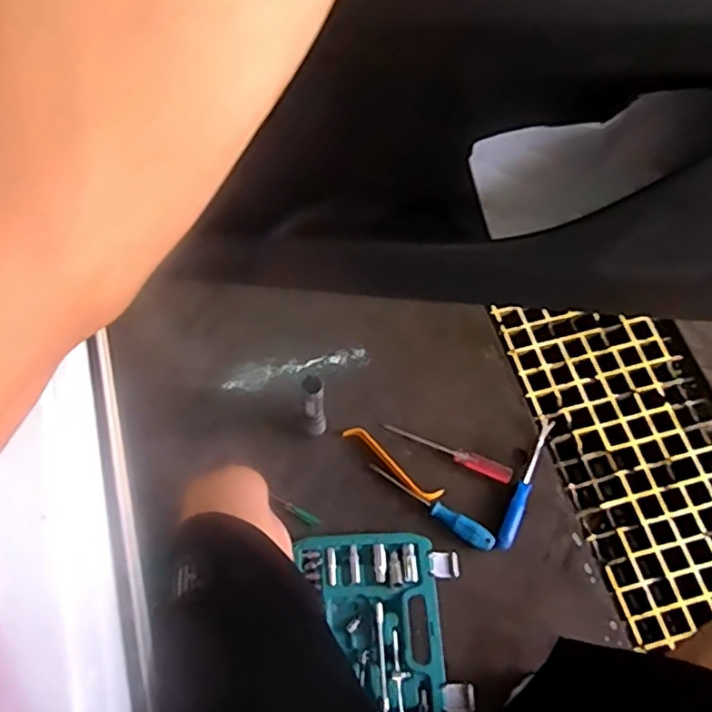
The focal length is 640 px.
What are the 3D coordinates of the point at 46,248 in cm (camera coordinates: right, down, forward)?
(-7.8, -2.7, 15.8)

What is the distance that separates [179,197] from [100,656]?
529 millimetres

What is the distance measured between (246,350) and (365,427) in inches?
8.86

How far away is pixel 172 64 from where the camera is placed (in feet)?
0.500

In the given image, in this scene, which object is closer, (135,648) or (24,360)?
(24,360)

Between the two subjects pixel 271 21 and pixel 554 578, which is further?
pixel 554 578

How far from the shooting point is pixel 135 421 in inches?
38.05

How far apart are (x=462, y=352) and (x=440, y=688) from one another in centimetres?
50.2

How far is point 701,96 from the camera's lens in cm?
50.0

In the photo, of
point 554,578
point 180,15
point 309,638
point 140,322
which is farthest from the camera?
point 140,322

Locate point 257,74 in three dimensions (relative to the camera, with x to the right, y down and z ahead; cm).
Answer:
(-2.5, -7.0, 16.4)

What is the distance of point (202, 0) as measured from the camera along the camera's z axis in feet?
0.485

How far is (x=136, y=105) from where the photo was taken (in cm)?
15.4

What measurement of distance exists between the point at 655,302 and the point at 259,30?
20.70 inches

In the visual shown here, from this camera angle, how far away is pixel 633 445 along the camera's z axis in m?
0.982

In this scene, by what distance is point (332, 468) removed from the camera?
94.3 cm

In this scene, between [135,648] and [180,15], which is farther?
[135,648]

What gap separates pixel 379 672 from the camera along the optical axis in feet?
2.619

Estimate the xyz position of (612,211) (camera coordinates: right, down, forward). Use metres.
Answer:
(0.179, -0.099, 0.470)

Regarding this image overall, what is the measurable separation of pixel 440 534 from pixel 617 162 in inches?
21.76

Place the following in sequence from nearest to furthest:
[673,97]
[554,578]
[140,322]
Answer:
[673,97] → [554,578] → [140,322]

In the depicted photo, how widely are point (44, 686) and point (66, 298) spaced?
1.562ft

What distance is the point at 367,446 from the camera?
954mm
